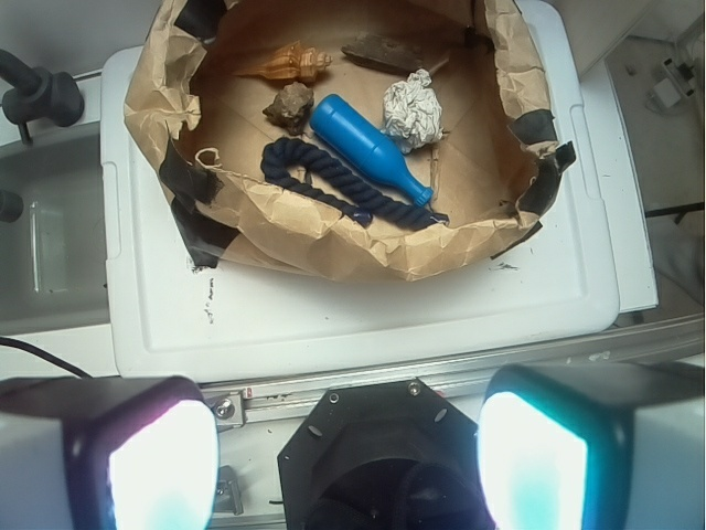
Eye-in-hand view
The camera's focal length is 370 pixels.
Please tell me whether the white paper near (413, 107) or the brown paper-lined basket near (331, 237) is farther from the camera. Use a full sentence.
Of the white paper near (413, 107) and the brown paper-lined basket near (331, 237), the one farther from the camera is the white paper.
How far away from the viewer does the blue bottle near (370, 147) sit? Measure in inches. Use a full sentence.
From the lens, the blue bottle near (370, 147) is about 10.9 in away.
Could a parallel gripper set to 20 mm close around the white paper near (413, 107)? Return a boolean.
False
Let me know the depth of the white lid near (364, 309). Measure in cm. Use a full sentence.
The estimated depth of the white lid near (364, 309) from the camera is 29.3 cm.
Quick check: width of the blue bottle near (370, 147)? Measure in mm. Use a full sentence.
The blue bottle near (370, 147) is roughly 32 mm across.
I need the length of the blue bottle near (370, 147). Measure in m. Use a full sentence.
The real-world length of the blue bottle near (370, 147) comes to approximately 0.114 m.
